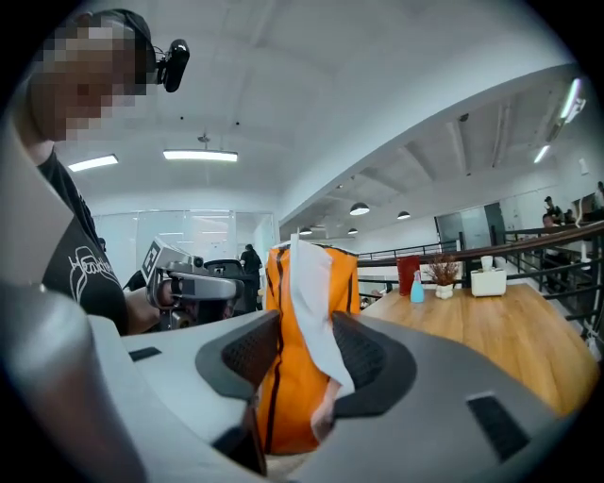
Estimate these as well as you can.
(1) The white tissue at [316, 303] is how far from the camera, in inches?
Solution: Approximately 3.9 inches.
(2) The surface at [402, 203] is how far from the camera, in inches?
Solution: Approximately 208.2 inches.
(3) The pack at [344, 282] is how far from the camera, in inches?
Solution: Approximately 4.3 inches.
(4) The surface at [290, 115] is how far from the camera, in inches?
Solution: Approximately 85.8 inches.
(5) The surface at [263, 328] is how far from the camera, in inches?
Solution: Approximately 3.3 inches.
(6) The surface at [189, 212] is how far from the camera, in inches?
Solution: Approximately 103.6 inches.
